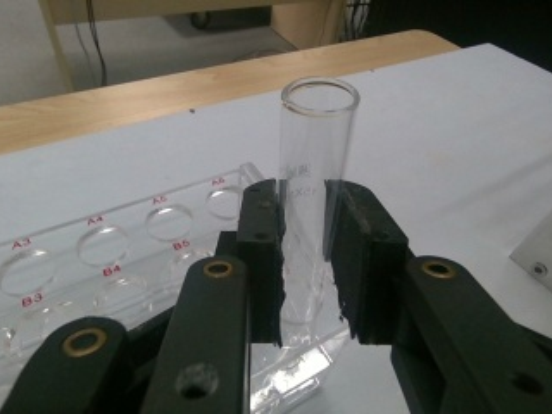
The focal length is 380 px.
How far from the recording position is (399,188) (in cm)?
27.0

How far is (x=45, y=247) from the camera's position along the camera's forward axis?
0.124 m

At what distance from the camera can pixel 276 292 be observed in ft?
0.273

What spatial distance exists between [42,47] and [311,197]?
2244 millimetres

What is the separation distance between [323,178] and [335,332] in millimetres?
41

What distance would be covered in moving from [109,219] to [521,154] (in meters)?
0.324

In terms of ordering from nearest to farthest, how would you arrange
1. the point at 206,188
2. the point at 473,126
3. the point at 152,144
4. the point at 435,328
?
the point at 435,328 → the point at 206,188 → the point at 152,144 → the point at 473,126

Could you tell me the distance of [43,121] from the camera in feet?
1.040

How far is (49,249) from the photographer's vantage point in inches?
4.88

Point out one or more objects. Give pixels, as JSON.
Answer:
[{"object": "clear test tube", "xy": [316, 176]}, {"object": "transparent acrylic rack", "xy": [71, 285]}]

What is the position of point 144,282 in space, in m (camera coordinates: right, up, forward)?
(-0.042, -0.024, 0.119)

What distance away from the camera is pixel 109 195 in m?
0.238

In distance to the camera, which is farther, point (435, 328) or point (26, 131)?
point (26, 131)

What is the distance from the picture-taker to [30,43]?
184.3 centimetres

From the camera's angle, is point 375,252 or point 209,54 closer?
point 375,252

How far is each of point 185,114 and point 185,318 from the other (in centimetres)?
27.1

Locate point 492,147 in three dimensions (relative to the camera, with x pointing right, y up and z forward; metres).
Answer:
(0.181, 0.050, 0.318)

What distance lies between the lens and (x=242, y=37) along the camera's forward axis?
2.079 metres
